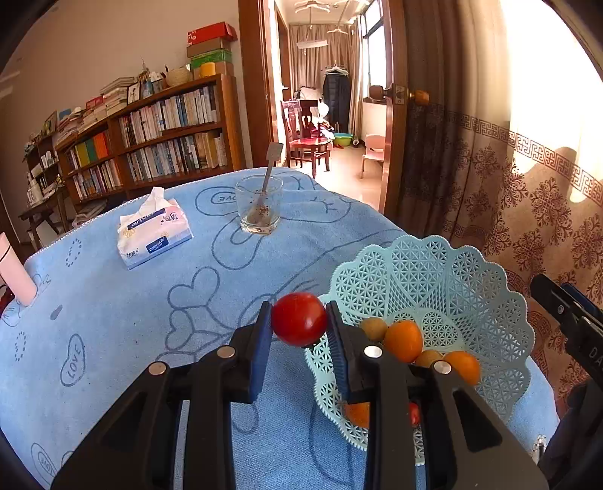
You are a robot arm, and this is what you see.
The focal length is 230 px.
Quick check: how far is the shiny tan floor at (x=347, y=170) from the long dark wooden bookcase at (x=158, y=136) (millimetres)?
2322 mm

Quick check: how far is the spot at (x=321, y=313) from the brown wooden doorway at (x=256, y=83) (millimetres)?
1356 mm

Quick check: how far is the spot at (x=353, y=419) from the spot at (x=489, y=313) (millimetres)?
172 mm

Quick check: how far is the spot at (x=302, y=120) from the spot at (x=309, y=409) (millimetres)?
3079 mm

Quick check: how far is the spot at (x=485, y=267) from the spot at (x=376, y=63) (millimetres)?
4266 mm

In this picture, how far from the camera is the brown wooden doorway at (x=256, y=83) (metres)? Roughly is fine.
That's 1.04 m.

